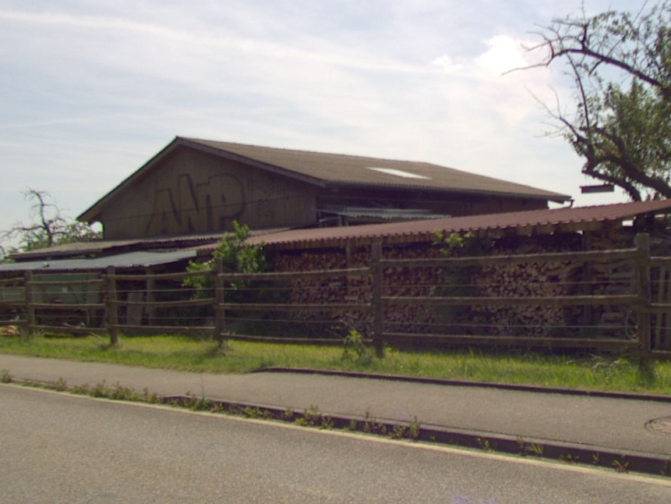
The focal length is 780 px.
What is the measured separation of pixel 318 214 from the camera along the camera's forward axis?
2506cm

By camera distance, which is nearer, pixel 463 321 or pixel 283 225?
pixel 463 321

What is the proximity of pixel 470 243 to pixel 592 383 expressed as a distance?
631cm

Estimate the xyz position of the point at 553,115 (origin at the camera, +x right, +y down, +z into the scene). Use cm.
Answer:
(516, -313, 1808)

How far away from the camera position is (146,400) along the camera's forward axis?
999cm

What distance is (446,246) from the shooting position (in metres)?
15.0

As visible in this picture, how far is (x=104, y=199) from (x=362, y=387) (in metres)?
28.7

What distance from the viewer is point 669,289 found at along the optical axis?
38.9 ft

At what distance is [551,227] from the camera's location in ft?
43.0

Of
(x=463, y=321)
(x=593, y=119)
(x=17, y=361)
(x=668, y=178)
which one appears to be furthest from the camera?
(x=593, y=119)

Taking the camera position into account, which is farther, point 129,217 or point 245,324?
point 129,217

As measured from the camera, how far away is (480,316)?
14.1 m

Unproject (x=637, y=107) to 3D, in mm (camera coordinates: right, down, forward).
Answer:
(6918, -3220, 17343)

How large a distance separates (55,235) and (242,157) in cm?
2377

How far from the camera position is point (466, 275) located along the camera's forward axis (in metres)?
14.2

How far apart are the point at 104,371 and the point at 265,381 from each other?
14.5ft

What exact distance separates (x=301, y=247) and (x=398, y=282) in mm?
3393

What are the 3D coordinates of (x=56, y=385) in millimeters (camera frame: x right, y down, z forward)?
(-4068, 1908, 11790)

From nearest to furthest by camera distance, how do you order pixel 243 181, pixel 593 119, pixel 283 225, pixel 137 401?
pixel 137 401 < pixel 593 119 < pixel 283 225 < pixel 243 181

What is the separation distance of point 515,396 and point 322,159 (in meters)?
25.6

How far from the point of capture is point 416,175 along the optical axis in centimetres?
3199

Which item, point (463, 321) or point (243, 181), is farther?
point (243, 181)

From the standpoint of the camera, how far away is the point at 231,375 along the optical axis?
11.4m
